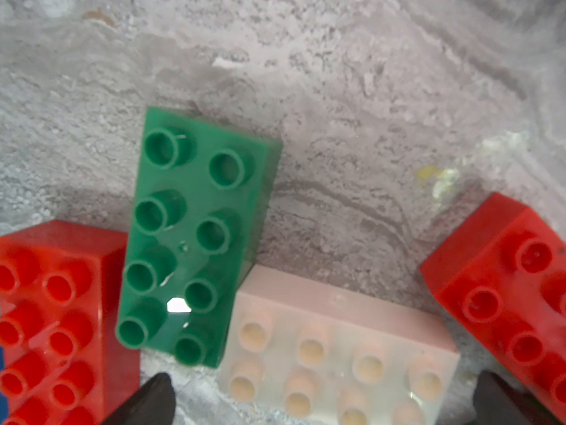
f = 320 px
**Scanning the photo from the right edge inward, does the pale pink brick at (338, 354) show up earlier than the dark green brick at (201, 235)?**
yes

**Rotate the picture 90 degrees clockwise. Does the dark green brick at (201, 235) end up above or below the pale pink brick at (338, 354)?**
above

